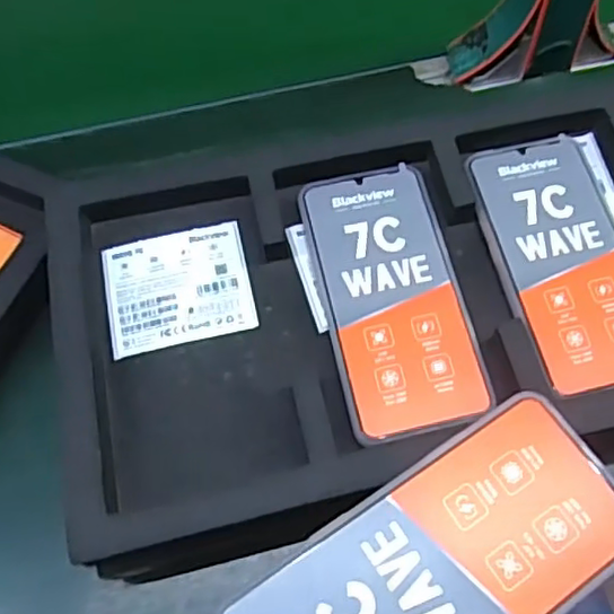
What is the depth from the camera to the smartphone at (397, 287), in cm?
39.7
